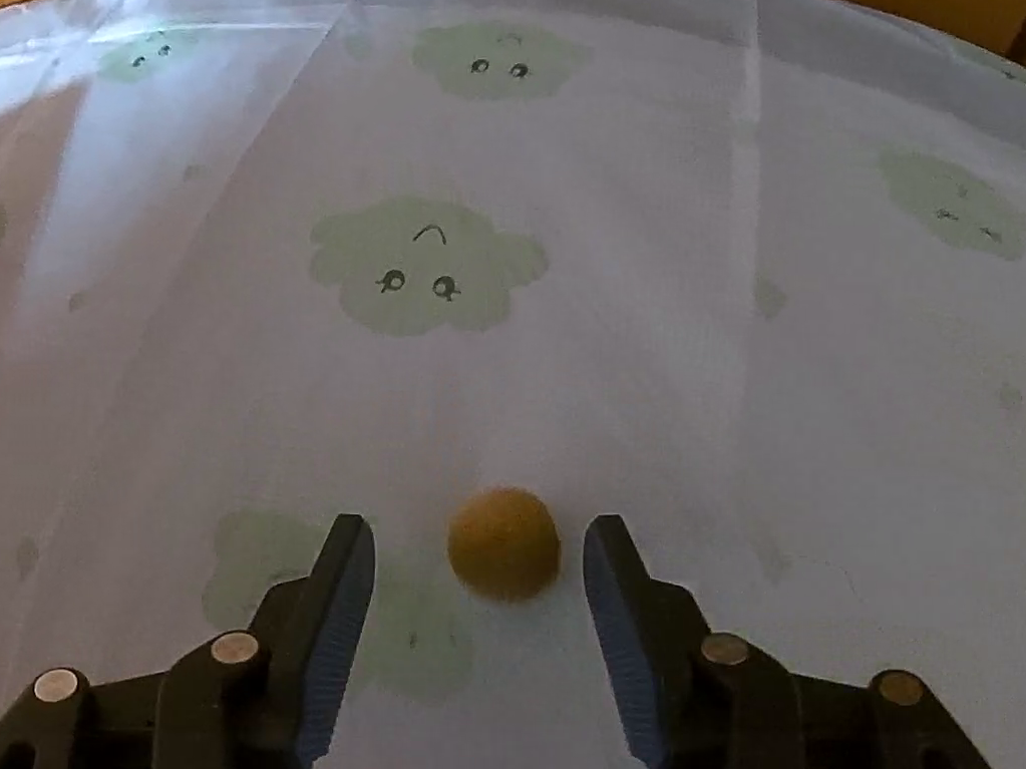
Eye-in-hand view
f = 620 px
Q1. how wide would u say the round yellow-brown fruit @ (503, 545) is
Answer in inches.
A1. 0.9 in

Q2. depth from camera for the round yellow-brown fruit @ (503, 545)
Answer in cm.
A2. 12.3 cm

